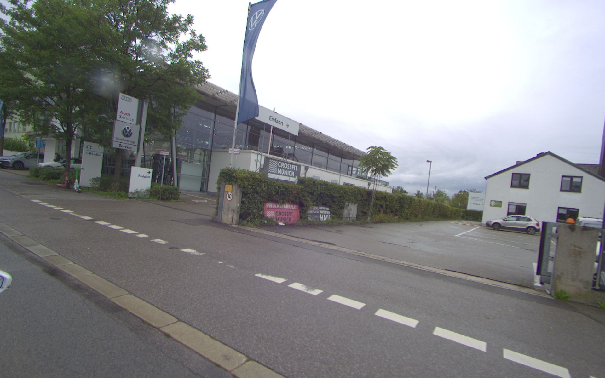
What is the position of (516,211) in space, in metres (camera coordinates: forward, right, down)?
(29.98, 20.48, 1.29)

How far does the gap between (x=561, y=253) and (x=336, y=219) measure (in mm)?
9959

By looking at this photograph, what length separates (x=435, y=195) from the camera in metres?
67.8

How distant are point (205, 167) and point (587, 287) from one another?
23.2m

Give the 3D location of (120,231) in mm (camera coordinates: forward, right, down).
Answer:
(7560, -4458, 792)

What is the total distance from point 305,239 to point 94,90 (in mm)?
18200

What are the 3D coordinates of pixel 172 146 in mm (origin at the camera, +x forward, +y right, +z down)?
(21433, -9055, -3368)

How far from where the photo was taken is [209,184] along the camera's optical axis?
24.0 m

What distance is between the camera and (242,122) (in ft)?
33.9

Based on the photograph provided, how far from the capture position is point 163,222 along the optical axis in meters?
9.40

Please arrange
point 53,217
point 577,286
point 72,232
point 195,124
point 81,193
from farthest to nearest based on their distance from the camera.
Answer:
point 195,124 > point 81,193 > point 53,217 > point 72,232 > point 577,286

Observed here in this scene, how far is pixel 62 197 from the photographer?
13.1 metres

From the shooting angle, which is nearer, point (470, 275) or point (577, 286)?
point (577, 286)

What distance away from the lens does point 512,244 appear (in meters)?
16.4

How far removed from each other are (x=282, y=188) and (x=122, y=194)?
963cm

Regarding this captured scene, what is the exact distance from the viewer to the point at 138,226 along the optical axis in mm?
8460

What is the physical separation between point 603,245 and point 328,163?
41.8m

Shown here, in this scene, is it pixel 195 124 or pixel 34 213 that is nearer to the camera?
pixel 34 213

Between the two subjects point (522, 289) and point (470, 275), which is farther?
point (470, 275)

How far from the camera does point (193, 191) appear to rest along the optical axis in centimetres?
2304

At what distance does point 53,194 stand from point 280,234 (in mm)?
11519

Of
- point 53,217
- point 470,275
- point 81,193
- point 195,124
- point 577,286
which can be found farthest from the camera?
point 195,124

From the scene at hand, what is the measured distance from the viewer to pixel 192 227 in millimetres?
8785
